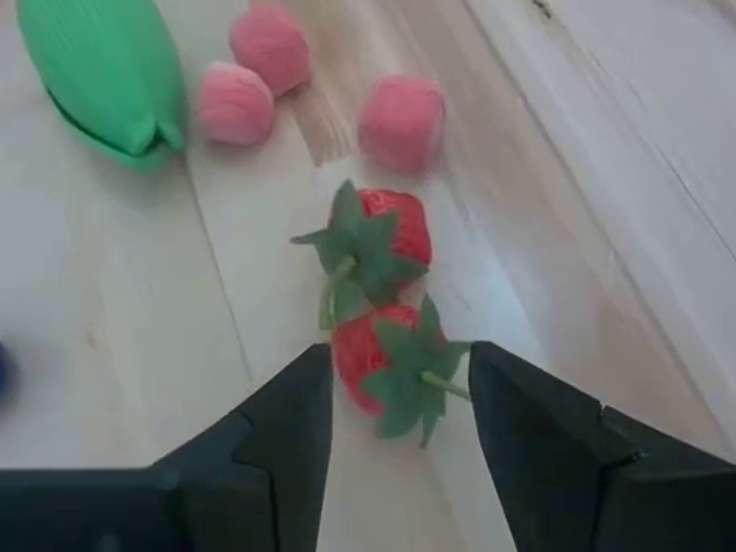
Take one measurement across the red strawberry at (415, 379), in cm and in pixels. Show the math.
Actual size ≈ 3.6 cm
Edges: (368, 313), (442, 416)
Size in the image = √((442 − 368)² + (416 − 313)²) = 127 px
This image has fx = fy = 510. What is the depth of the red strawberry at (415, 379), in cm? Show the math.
Distance from the camera = focal length × actual size ÷ size in the image = 510 × 3.6 ÷ 127 = 14.5 cm
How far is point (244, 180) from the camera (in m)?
0.184
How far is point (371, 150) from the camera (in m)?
0.166
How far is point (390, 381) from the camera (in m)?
0.133
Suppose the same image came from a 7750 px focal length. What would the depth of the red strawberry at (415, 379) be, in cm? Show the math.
Distance from the camera = focal length × actual size ÷ size in the image = 7750 × 3.6 ÷ 127 = 219.7 cm
